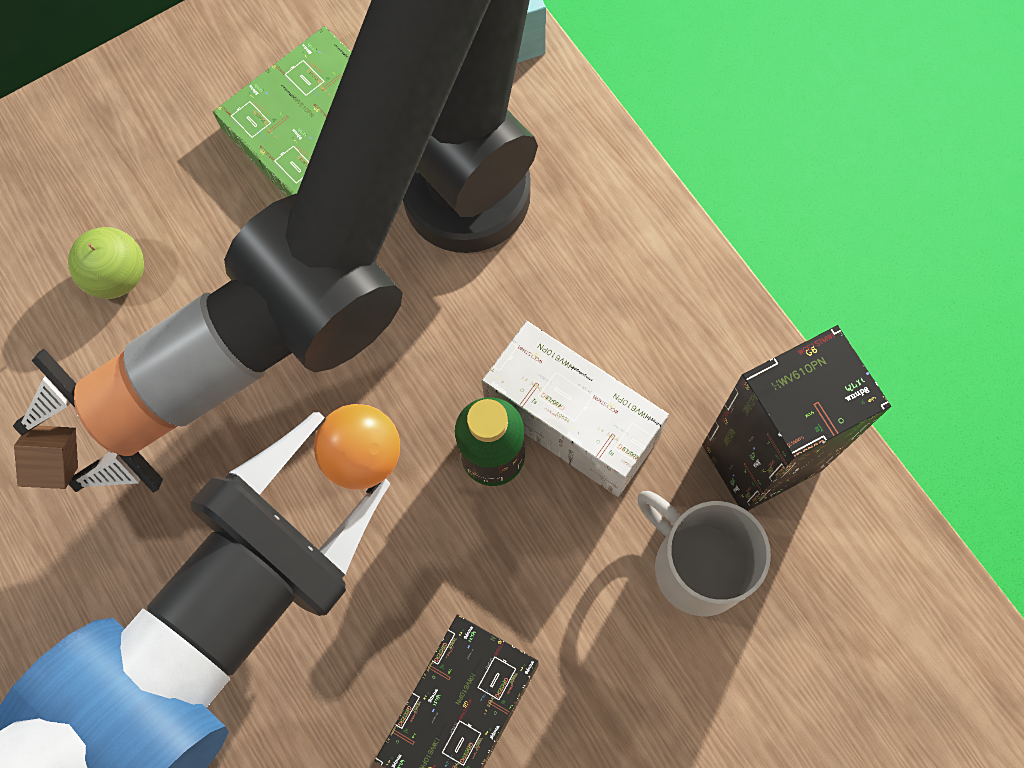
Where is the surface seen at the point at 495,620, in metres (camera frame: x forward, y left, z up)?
(0.895, 0.013, -0.191)

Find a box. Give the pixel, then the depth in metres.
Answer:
(575, 408), 0.869 metres

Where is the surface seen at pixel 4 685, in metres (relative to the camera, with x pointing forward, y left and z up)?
(0.888, 0.407, -0.242)

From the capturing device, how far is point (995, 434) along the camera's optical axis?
1.768 m

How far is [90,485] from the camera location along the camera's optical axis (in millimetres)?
850

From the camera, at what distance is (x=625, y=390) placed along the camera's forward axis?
0.873 metres

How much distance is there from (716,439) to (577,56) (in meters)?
0.407

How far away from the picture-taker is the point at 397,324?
0.974 m

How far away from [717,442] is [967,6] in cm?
149.8

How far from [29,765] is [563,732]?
0.392 metres

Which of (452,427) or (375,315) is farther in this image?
(452,427)

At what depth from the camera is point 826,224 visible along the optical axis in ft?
6.187

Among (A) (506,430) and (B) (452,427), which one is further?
(B) (452,427)

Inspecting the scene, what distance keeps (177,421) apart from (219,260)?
23.3 cm

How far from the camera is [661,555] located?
33.82 inches

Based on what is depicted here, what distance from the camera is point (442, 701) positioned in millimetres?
807

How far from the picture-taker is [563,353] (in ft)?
2.897

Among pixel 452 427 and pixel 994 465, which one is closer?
pixel 452 427
